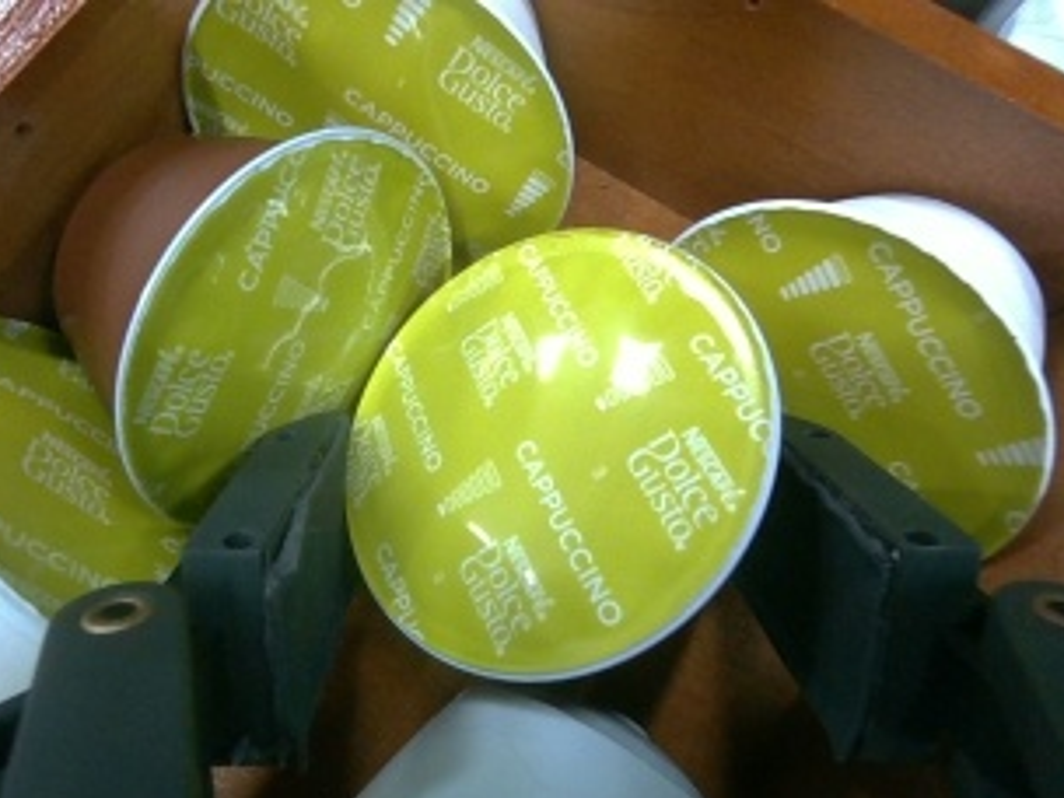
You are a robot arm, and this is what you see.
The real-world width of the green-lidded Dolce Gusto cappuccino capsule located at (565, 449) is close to 4.4 cm.
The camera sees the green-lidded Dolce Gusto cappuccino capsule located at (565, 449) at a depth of 7.2 cm.
